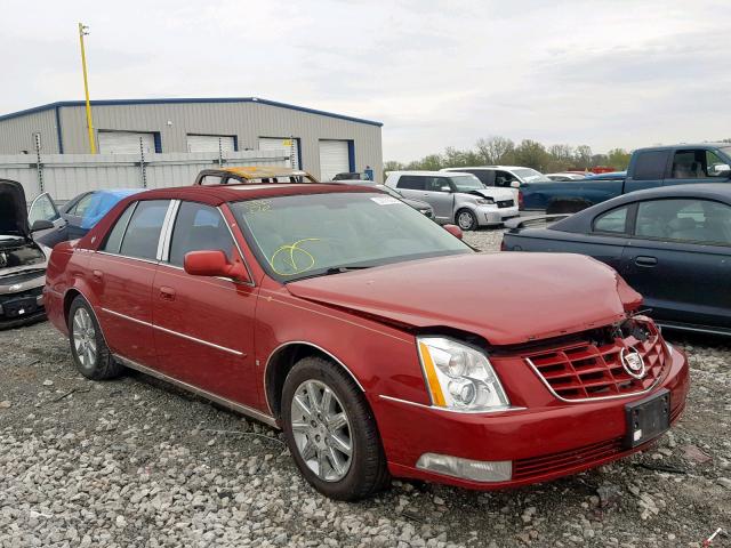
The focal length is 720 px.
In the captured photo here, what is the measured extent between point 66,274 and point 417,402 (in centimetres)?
389

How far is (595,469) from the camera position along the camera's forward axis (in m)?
3.63

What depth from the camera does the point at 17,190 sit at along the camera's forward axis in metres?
8.59

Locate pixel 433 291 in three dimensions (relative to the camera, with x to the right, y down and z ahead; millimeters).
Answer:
(310, 81, 3271)

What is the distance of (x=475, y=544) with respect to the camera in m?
3.04

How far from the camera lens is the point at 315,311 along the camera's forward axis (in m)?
3.44

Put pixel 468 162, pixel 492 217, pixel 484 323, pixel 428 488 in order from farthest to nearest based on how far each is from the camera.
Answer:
pixel 468 162 → pixel 492 217 → pixel 428 488 → pixel 484 323

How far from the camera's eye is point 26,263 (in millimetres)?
8320

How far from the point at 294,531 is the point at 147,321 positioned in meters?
2.02

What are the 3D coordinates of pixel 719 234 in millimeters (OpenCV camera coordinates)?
(2796, -312, 5672)

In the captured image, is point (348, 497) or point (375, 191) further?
point (375, 191)

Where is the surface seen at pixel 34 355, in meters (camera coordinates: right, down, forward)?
(-3.10, 0.76, 6.71)

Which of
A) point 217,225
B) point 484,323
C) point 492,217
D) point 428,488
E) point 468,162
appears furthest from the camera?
point 468,162

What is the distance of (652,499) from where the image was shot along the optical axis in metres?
3.32

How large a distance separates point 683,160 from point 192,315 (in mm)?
9421

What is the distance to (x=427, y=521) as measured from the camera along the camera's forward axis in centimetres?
323

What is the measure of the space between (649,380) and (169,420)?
302 cm

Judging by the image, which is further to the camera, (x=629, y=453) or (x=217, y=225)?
(x=217, y=225)

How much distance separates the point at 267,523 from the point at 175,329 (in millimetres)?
1527

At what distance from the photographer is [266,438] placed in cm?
428

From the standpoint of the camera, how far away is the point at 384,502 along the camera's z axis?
11.2ft

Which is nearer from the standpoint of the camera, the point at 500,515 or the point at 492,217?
the point at 500,515

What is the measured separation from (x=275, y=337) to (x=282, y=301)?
0.59ft
